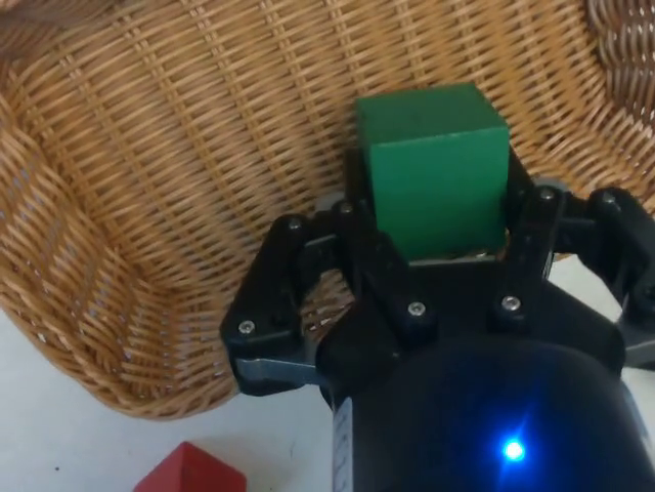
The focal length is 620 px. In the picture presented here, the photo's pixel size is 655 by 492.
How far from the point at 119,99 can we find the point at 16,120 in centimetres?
4.3

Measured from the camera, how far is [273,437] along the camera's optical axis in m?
0.379

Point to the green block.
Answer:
[434,169]

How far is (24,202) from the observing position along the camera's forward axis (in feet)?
0.841

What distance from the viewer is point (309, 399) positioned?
1.208 ft

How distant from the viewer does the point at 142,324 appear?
0.297 m

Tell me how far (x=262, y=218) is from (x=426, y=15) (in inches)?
4.51

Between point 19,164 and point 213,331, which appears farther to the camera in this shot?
point 213,331

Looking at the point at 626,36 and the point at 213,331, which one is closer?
the point at 626,36

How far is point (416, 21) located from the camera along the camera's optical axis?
262mm

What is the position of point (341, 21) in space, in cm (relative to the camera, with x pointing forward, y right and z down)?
(25.9, 0.5, -9.8)

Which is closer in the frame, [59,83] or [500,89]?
[59,83]

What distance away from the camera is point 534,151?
296 millimetres

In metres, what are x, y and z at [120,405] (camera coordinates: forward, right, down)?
(0.279, -0.093, 0.066)

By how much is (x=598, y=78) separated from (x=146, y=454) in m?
0.317

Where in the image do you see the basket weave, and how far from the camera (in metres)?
(153, 173), 0.279 metres

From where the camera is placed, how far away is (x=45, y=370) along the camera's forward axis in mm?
338

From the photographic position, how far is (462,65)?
0.274 metres

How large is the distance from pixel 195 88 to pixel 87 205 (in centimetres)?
7.3
